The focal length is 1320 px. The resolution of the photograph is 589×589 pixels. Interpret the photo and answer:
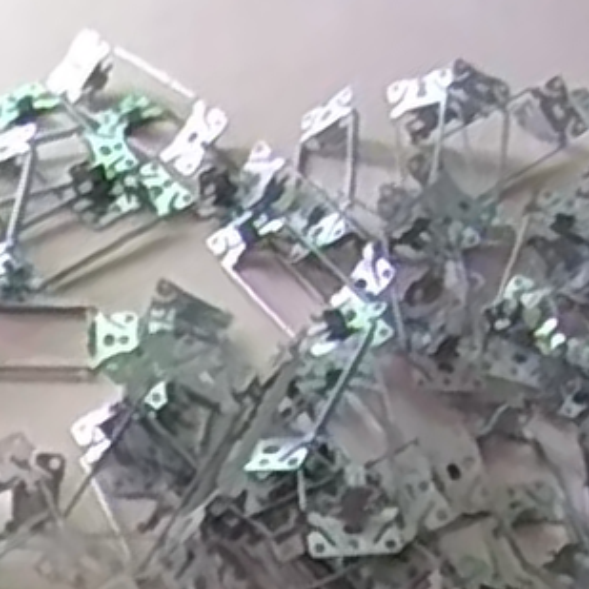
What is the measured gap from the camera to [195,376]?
0.51 meters

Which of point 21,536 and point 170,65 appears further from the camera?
point 170,65

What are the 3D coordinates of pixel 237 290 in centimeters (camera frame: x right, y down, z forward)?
(-2.5, -0.1, 59.9)

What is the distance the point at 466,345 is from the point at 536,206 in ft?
0.25

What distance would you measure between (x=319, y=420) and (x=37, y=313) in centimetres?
14.6

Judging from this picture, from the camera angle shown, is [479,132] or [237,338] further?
[479,132]

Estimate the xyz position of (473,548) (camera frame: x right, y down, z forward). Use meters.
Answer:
(0.072, 0.102, 0.523)

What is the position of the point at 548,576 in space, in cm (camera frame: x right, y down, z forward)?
(9.7, 10.8, 49.6)

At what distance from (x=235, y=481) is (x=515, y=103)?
0.28 m

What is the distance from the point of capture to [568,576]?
1.624ft

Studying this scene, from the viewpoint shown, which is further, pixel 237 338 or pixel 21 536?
pixel 237 338

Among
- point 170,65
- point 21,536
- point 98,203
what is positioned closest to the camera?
point 21,536

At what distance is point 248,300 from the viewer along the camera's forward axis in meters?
0.60

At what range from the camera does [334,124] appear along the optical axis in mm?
663

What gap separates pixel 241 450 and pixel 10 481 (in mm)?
86

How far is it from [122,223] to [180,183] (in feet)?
0.11

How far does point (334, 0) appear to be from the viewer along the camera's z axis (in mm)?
749

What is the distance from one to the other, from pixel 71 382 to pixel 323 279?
0.402 ft

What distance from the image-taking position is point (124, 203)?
0.63 m

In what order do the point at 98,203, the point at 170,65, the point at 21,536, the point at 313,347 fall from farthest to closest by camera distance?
1. the point at 170,65
2. the point at 98,203
3. the point at 313,347
4. the point at 21,536

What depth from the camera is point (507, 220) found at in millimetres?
606

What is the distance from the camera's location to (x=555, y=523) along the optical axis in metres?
0.52

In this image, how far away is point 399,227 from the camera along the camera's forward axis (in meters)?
0.60
